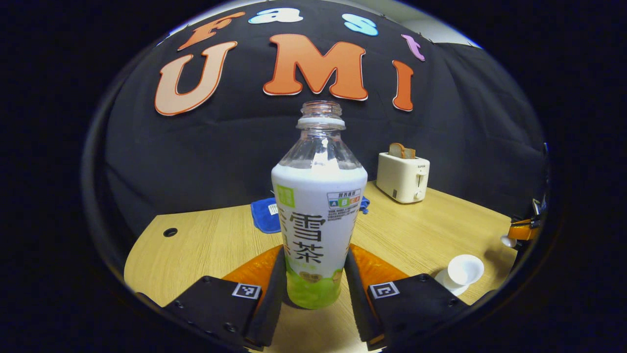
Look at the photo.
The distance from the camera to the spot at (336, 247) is 4 inches.
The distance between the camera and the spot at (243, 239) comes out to 13 inches.
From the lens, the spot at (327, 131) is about 4 inches away.
